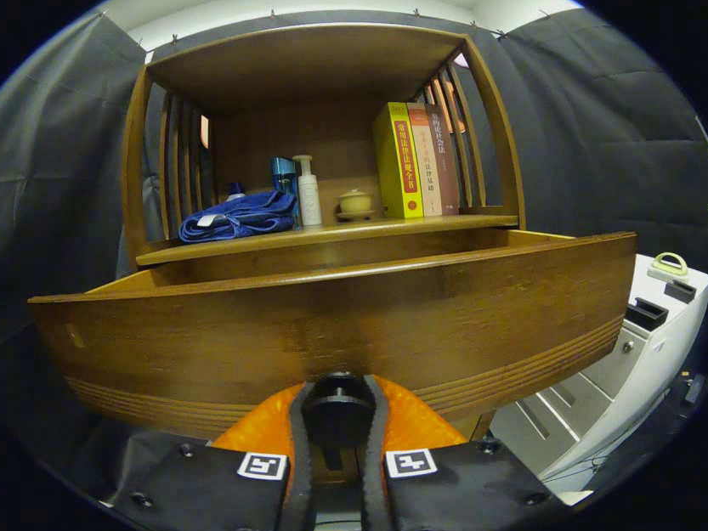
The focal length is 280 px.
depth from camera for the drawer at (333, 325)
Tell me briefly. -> Close to 14.5 centimetres.
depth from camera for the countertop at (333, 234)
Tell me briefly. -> Close to 32.5 centimetres.
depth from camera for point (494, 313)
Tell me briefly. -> Close to 15.6 centimetres.
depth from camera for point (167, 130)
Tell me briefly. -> Close to 37.0 centimetres.
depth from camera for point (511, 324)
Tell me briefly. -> Close to 15.9 centimetres.
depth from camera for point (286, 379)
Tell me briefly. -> Close to 14.7 centimetres.
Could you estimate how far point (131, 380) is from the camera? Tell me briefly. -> 13.8 centimetres or so.
